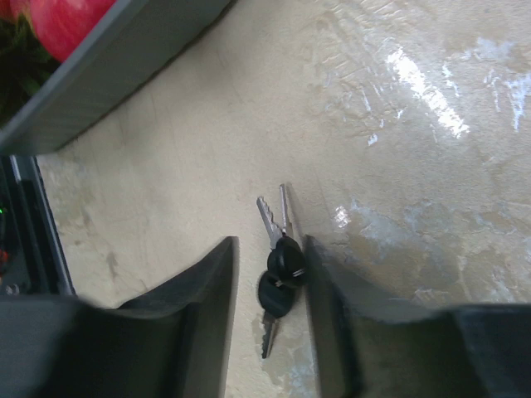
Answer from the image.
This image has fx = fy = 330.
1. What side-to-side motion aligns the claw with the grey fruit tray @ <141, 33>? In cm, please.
7.3 centimeters left
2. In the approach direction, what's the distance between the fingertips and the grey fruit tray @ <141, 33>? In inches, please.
4.3 inches
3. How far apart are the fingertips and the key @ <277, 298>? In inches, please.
1.3 inches
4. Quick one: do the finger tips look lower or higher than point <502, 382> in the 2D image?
higher
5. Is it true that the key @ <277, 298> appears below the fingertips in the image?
yes
